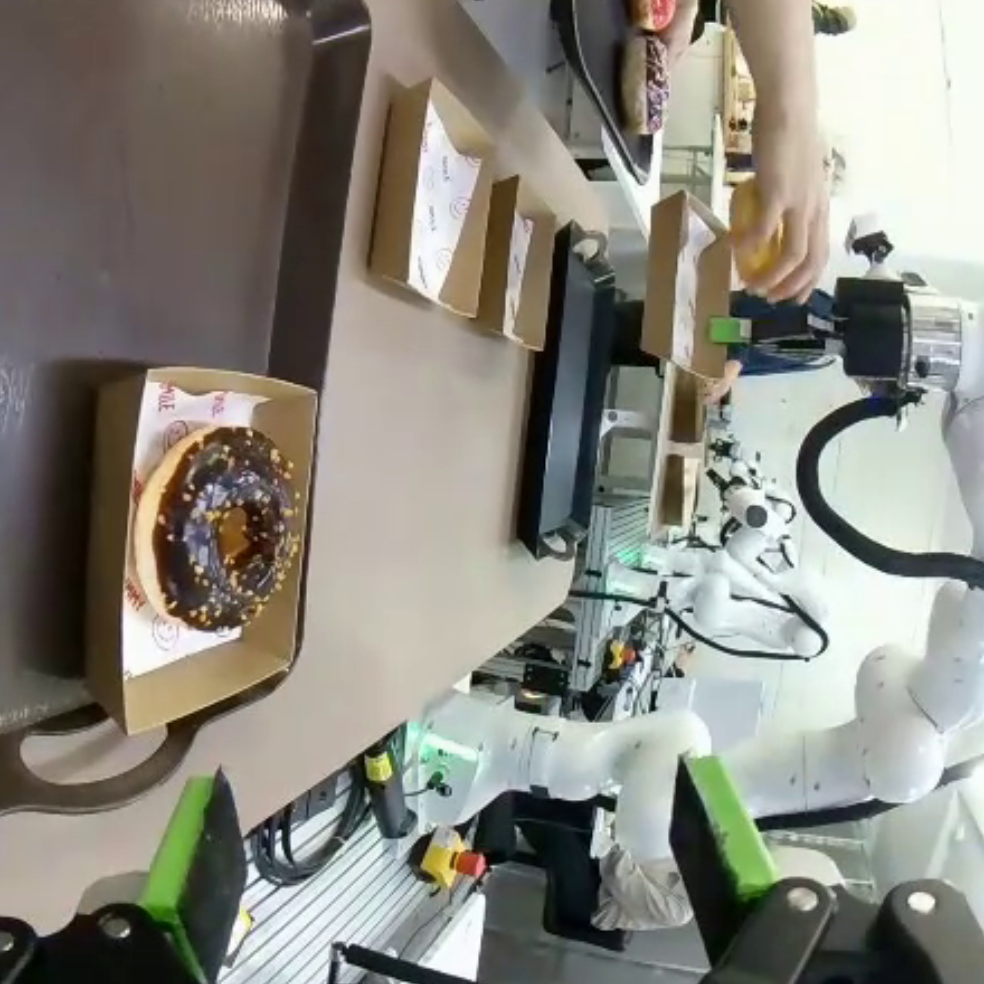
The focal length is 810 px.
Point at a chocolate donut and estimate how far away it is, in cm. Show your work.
Location: (213, 537)
Edges: (216, 428), (216, 629)
Apparent size = 629 - 428 = 201 px
Real size ≈ 8.7 cm
Distance = focal length × real size / apparent size = 810 × 8.7 / 201 = 35.1 cm
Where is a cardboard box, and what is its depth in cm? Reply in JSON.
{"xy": [692, 285], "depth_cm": 64.9}
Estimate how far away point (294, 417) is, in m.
0.389
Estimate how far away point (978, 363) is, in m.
0.595
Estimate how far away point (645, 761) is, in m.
1.020
